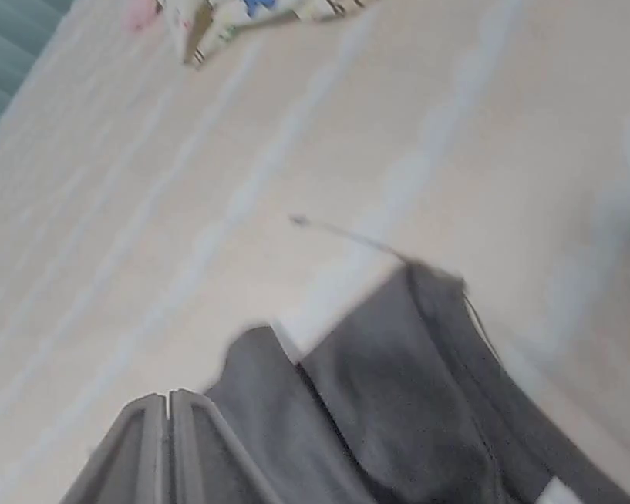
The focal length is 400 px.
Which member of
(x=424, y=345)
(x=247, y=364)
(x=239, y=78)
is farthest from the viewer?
(x=239, y=78)

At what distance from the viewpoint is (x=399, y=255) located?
0.553 feet

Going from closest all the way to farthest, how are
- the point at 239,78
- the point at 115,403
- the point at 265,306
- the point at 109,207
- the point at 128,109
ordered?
the point at 265,306 → the point at 115,403 → the point at 239,78 → the point at 109,207 → the point at 128,109

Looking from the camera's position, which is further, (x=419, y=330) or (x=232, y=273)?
(x=232, y=273)

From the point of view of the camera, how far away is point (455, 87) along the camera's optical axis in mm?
176

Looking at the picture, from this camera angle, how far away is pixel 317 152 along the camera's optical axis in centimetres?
20.6

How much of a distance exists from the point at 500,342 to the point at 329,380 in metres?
0.060

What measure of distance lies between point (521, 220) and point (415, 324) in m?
0.054

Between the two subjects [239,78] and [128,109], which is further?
[128,109]

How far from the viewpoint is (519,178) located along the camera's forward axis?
15.3cm

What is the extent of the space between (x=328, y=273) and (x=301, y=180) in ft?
0.173

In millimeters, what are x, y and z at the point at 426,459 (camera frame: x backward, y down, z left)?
(-130, 66, -39)

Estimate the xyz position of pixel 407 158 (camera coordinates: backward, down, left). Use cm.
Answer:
(-17.9, -3.9, -4.1)

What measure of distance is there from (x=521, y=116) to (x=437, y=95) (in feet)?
0.129

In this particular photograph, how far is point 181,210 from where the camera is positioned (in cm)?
24.7

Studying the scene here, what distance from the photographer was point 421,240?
166mm

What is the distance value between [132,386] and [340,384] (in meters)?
0.133

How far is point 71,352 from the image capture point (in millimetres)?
259

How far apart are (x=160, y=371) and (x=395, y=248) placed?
0.139 m

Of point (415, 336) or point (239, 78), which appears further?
point (239, 78)

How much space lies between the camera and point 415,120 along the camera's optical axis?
18.2 centimetres

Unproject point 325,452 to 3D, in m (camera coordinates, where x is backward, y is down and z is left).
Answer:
(-0.140, 0.069, -0.007)

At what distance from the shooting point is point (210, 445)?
77mm
